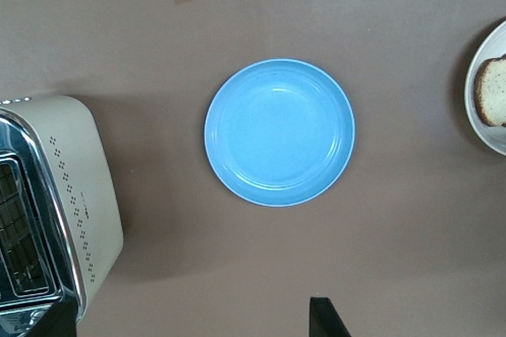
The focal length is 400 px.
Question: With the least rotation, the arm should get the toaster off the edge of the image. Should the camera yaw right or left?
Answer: Right

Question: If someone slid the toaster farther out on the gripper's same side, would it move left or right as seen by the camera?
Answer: Left

